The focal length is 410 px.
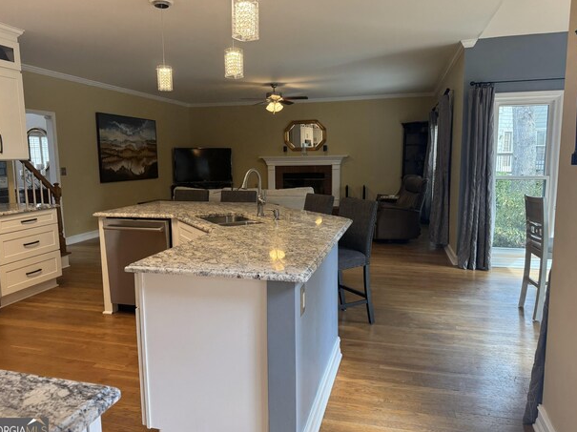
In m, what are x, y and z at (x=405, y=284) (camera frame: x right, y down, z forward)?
(1.22, 0.72, 4.29)

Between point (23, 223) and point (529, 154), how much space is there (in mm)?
5407

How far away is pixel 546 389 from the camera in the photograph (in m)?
1.97

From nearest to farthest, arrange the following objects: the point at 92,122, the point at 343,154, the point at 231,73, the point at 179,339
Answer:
the point at 179,339 < the point at 231,73 < the point at 92,122 < the point at 343,154

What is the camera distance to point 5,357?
2.80 m

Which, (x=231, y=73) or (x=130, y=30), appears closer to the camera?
(x=231, y=73)

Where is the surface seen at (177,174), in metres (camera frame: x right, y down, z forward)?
(-2.46, -0.93, 9.06)

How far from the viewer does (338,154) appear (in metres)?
9.13

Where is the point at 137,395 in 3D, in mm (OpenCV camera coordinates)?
(-855, 1016, 2324)

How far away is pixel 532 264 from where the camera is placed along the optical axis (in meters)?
4.89

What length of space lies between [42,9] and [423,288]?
14.2 feet

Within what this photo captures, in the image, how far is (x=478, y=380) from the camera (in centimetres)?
246

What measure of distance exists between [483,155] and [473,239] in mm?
943

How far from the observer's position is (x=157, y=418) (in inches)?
73.4

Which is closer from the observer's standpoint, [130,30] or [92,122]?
[130,30]

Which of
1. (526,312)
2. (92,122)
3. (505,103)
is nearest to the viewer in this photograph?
(526,312)

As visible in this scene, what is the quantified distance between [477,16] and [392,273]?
2.73 metres

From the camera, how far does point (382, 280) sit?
442cm

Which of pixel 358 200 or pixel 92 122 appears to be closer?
pixel 358 200

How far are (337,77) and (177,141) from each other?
4.32 m

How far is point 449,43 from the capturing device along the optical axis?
15.5 feet

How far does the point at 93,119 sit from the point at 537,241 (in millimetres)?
6508

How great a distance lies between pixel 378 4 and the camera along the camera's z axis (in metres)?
3.51
